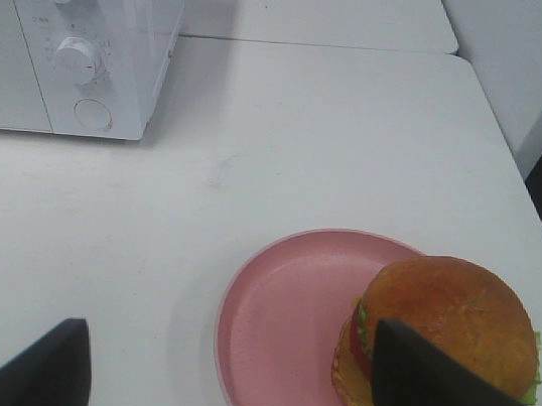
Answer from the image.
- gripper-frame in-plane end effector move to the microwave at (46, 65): 16.3 centimeters left, then 4.1 centimeters up
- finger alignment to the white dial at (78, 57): 12.6 centimeters left, then 4.9 centimeters up
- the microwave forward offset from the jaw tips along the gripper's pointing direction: 38.5 centimeters
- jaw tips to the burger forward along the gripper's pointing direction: 15.0 centimeters
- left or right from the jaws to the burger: right
